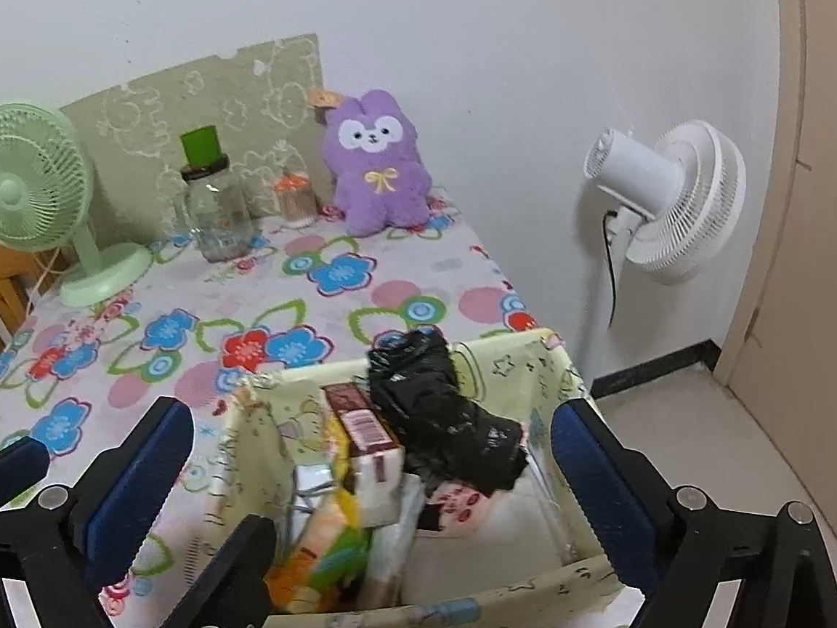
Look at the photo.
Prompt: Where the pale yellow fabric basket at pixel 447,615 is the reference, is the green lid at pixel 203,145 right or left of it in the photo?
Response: left

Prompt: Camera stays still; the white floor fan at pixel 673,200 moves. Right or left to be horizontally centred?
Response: left

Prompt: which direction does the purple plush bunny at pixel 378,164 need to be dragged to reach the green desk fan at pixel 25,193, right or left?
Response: left

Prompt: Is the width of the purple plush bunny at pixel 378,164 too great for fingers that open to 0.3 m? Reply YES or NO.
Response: NO

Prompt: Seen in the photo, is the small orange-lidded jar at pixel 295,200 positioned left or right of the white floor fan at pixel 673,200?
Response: left

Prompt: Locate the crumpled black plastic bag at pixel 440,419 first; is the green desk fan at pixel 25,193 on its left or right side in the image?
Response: left

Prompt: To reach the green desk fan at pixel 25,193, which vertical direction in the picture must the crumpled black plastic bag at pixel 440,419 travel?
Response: up

